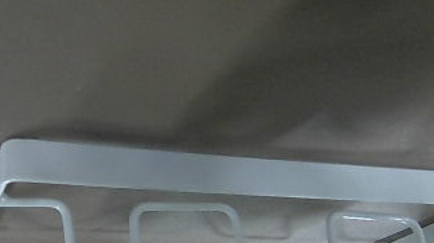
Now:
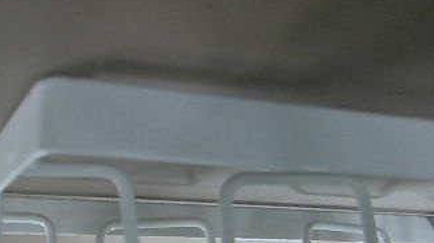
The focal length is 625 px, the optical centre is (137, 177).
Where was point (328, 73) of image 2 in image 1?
[182, 127]
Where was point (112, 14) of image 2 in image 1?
[43, 96]
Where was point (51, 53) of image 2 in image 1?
[13, 122]
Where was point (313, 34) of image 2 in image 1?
[159, 102]
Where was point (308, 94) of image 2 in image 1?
[178, 144]
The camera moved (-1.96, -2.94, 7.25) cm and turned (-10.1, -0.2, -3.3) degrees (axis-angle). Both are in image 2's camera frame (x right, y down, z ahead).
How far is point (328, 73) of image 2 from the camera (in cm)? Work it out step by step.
Match in image 1: (182, 127)
Lens distortion: small
Without the rotation = (182, 127) rotated by (10.1, 0.2, 3.3) degrees = (192, 16)
Disparity in x = 192 - 328 = -136 px
Pixels from centre = 192 - 137 = 55 px
Depth = (focal length * move right - pixels from centre * move ahead) / disparity = (625 * (-1.96) - 55 * 7.25) / (-136) = (-1225 - 398.75) / (-136) = -1623.75 / (-136) = 11.9 cm
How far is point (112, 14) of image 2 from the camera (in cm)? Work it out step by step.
Match in image 1: (43, 96)
Lens distortion: small
Without the rotation = (43, 96) rotated by (10.1, 0.2, 3.3) degrees = (50, -25)
Disparity in x = 50 - 112 = -62 px
Pixels from centre = 50 - 137 = -87 px
Depth = (focal length * move right - pixels from centre * move ahead) / disparity = (625 * (-1.96) - (-87) * 7.25) / (-62) = (-1225 - (-630.75)) / (-62) = -594.25 / (-62) = 9.6 cm
